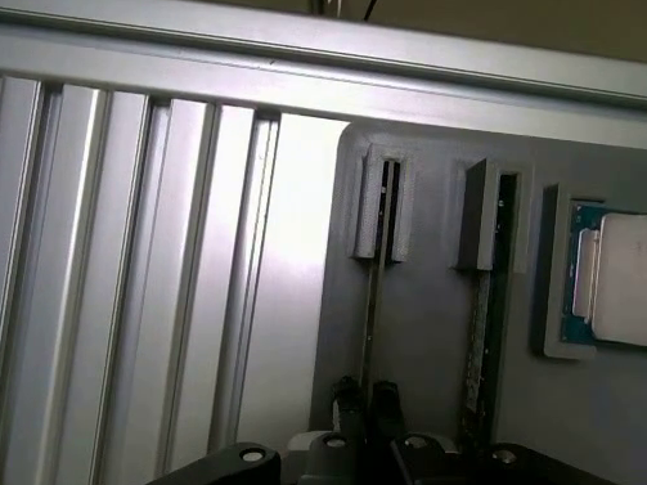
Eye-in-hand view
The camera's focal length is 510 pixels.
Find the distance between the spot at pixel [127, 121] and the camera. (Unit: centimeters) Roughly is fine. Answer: 18
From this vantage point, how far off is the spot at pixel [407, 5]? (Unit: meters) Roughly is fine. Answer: 1.06
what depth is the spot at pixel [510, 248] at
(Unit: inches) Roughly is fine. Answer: 6
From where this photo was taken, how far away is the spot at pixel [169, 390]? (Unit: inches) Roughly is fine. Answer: 7
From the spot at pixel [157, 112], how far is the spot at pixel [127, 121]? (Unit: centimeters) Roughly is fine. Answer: 1
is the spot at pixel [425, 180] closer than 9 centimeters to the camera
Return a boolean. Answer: false
